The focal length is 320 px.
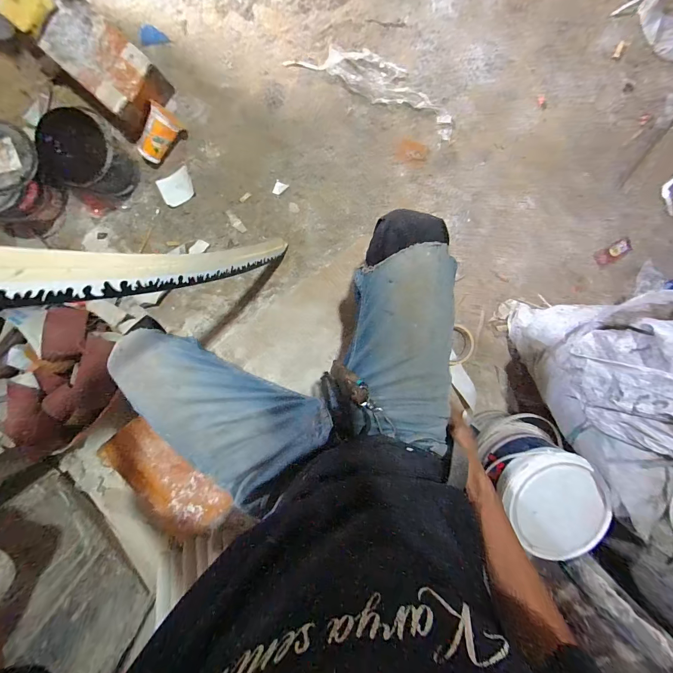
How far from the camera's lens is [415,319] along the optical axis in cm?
45.3

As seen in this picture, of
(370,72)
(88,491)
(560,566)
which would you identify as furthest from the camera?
(88,491)

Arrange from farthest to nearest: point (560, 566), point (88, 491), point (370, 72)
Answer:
1. point (88, 491)
2. point (370, 72)
3. point (560, 566)

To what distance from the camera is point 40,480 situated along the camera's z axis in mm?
678

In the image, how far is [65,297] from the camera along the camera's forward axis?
26.5 centimetres

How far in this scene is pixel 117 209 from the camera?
692 millimetres

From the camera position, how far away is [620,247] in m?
0.76

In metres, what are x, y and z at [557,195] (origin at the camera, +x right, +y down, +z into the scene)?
(0.498, -0.319, 0.725)

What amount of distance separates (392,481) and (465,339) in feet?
1.43

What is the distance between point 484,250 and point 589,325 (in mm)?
261

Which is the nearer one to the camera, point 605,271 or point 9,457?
point 9,457

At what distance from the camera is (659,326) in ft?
1.49

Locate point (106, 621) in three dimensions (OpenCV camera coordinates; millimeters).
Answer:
(-469, 582, 656)

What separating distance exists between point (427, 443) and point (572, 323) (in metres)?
0.41

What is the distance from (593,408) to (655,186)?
596 millimetres

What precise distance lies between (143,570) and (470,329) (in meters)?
0.97

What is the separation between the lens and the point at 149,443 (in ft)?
2.19

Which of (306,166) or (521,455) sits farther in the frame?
(306,166)

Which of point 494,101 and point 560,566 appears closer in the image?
point 560,566

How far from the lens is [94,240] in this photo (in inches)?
27.95

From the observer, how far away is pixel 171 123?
2.125 ft

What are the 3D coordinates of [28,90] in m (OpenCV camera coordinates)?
(-0.652, -0.521, 0.680)

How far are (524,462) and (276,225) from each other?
0.68 m
